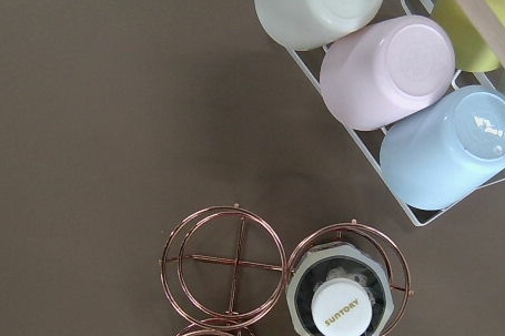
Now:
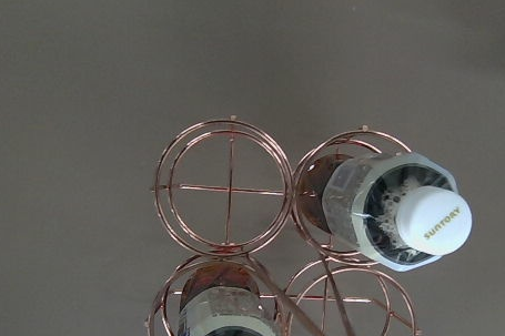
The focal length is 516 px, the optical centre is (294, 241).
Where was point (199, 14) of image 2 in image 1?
[10, 225]
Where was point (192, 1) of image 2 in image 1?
[3, 212]
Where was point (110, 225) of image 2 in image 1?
out of view
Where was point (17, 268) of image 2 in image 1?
out of view
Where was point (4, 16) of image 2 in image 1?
out of view
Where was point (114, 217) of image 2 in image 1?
out of view
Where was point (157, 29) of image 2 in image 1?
out of view
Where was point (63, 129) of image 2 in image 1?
out of view
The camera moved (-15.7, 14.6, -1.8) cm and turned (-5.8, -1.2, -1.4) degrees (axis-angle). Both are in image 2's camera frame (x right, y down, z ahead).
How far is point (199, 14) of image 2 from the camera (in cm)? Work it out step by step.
Same point in image 1: (10, 225)
Lens distortion: small
Without the rotation = (10, 225) rotated by (5.8, 1.2, 1.4) degrees = (23, 166)
Disparity in x = 23 - 199 = -176 px
Pixels from centre = 23 - 294 = -271 px
Depth = (focal length * move right - pixels from centre * move ahead) / disparity = (516 * (-15.7) - (-271) * (-1.8)) / (-176) = (-8101.2 - 487.8) / (-176) = -8589 / (-176) = 48.8 cm
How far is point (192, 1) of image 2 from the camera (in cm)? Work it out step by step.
Same point in image 1: (3, 212)
Lens distortion: small
Without the rotation = (3, 212) rotated by (5.8, 1.2, 1.4) degrees = (15, 153)
Disparity in x = 15 - 192 = -177 px
Pixels from centre = 15 - 294 = -279 px
Depth = (focal length * move right - pixels from centre * move ahead) / disparity = (516 * (-15.7) - (-279) * (-1.8)) / (-177) = (-8101.2 - 502.2) / (-177) = -8603.4 / (-177) = 48.6 cm
